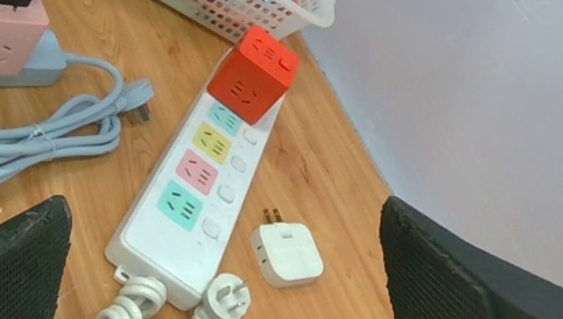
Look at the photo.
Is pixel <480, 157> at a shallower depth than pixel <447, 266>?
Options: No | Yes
No
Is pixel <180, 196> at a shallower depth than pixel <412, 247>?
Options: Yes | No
No
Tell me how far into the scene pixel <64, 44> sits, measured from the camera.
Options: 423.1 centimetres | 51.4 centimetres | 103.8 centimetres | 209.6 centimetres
51.4 centimetres
